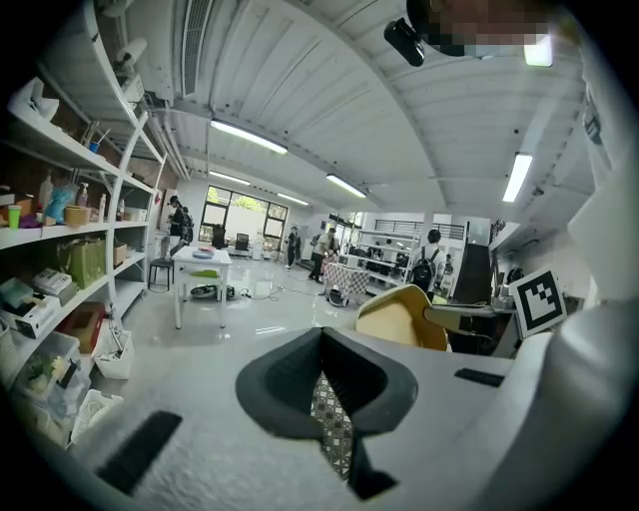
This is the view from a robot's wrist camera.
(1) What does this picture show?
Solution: A wide fisheye view of a bright, white workshop-like room, with a dark gripper in front, cluttered shelves on the left and several people in the background.
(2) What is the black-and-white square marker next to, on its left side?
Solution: A yellow chair
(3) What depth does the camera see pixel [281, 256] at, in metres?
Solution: 6.40 m.
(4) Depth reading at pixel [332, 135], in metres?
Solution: About 2.06 m from the camera.
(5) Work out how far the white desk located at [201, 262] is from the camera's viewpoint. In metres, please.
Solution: The camera is 1.27 m from the white desk located at [201, 262].
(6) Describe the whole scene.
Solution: A fisheye camera looks across a large white room with a curved ceiling, strip lights and a shiny pale floor. White shelves full of boxes, bottles and bins line the left side, and a white table stands further back near large windows. Several people are standing around the far part of the room, and dark gripper parts sit at the bottom of the view.
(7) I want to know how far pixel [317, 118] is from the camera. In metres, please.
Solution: It's roughly 1.73 m from the lens.
